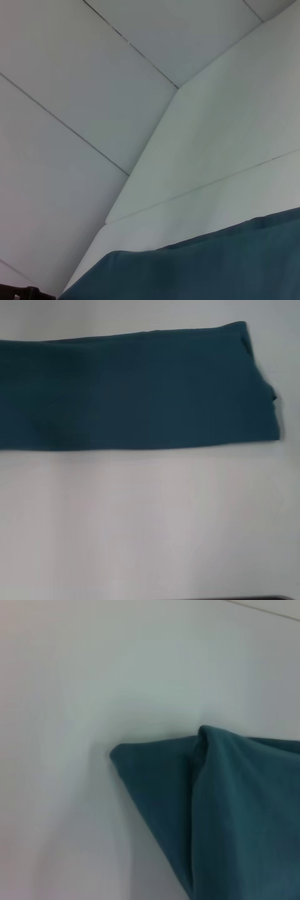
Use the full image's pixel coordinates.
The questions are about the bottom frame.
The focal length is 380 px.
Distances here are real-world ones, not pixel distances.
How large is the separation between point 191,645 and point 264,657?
6.9 centimetres

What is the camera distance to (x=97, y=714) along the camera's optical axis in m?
0.269

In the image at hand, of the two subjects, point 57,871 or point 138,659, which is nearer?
point 57,871

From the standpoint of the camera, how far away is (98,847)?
242 mm

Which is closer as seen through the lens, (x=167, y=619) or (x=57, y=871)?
(x=57, y=871)

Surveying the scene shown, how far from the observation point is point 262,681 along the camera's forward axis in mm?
327

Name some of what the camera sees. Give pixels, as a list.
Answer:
- shirt (235, 806)

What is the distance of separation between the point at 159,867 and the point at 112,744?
88mm

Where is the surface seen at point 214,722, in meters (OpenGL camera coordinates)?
(0.050, 0.022, -0.299)

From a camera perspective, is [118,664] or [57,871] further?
[118,664]

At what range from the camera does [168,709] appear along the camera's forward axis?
29.0cm

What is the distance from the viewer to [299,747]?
1.031 feet

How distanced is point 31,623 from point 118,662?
6.8 centimetres

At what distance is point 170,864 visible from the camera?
253mm

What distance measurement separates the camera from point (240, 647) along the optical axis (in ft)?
1.086

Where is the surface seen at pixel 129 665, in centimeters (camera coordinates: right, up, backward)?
(-1.6, 6.4, -29.1)

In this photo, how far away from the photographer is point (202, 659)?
31.5cm

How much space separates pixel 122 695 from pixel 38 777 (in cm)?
8.7
